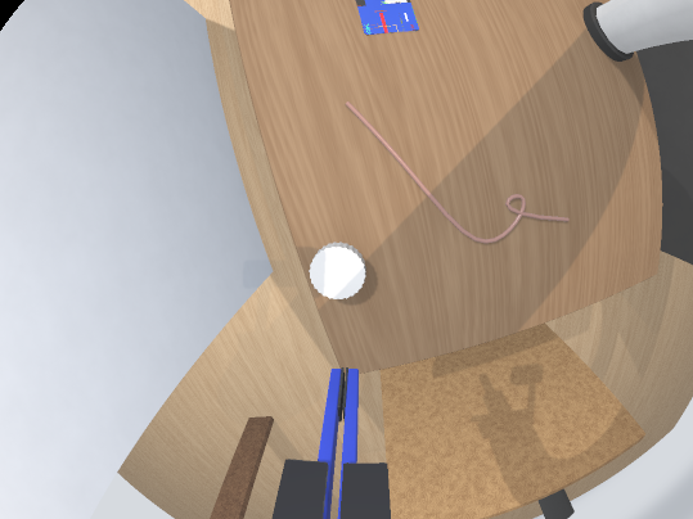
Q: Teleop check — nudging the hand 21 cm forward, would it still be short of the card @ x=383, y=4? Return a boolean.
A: false
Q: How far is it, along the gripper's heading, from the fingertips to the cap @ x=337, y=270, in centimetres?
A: about 12.8 cm
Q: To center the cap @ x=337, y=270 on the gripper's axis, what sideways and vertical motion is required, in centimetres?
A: left: 1.5 cm; up: 1.4 cm
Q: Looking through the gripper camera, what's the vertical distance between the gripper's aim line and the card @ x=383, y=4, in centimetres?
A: up: 28.9 cm
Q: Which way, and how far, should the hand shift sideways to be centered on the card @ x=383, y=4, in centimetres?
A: right: 2.9 cm
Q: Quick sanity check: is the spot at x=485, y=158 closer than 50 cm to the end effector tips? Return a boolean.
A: true
